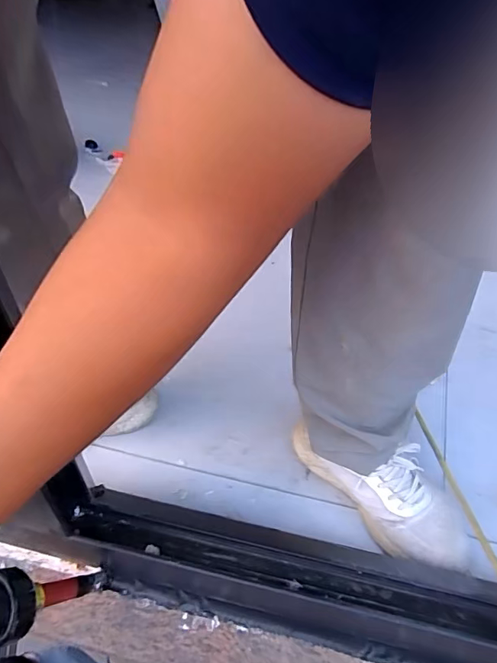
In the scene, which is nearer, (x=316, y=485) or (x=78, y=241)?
(x=78, y=241)

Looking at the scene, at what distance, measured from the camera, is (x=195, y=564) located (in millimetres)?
468

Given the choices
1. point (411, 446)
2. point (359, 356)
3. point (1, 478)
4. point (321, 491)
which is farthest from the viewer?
point (321, 491)

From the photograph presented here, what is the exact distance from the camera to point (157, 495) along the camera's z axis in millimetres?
581

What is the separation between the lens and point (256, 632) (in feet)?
1.479

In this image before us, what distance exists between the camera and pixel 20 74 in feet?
1.453

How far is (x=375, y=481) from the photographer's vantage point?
1.681ft

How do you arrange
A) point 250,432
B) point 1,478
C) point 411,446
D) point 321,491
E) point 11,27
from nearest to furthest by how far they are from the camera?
point 1,478
point 11,27
point 411,446
point 321,491
point 250,432

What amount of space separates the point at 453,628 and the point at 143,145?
48.5 cm

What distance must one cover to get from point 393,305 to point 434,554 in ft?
1.073

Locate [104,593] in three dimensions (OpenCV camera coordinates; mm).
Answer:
(-163, 296, 496)

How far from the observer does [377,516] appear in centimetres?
52.0

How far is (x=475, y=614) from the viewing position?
1.351ft

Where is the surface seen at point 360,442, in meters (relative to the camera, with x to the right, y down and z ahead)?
(0.124, 0.123, 0.487)

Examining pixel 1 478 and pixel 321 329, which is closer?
pixel 1 478

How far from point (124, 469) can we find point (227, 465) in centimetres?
13.8

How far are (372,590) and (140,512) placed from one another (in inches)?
10.77

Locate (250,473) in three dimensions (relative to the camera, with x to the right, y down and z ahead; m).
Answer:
(0.002, 0.201, 0.626)

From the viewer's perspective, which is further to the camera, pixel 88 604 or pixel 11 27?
pixel 88 604

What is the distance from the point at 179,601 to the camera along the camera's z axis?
0.478 meters

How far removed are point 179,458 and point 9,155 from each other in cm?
39.1

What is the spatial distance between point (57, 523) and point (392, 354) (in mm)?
367

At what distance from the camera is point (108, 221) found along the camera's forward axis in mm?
254
